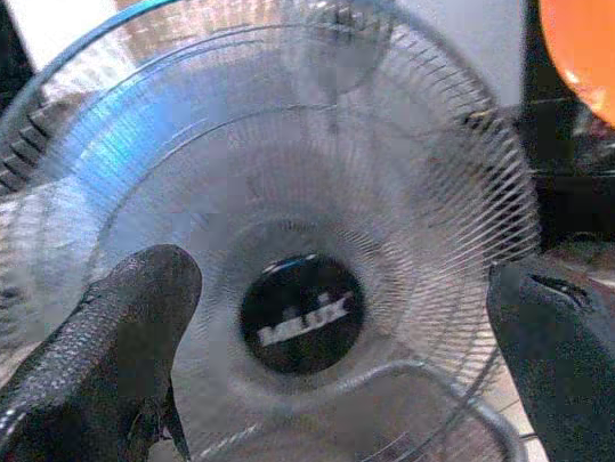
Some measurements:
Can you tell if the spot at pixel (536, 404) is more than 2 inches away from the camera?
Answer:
yes
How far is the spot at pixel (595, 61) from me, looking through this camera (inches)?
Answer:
about 8.9 inches
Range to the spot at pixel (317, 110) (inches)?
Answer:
about 10.9 inches
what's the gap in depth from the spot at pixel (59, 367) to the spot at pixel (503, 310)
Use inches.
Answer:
about 1.4 inches
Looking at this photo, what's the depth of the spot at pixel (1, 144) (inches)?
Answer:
about 9.0 inches
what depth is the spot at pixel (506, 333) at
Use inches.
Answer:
about 3.7 inches
